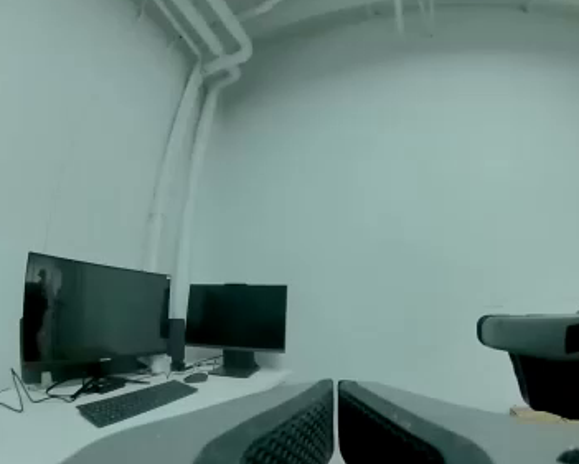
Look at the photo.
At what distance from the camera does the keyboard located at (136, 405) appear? 62.3 centimetres.
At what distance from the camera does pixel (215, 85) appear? 190.2 centimetres.
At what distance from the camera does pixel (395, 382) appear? 105.2 centimetres.
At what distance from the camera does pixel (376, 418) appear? 6.8 centimetres.
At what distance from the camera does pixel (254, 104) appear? 203.0 centimetres.
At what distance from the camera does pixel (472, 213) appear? 113.4 centimetres.
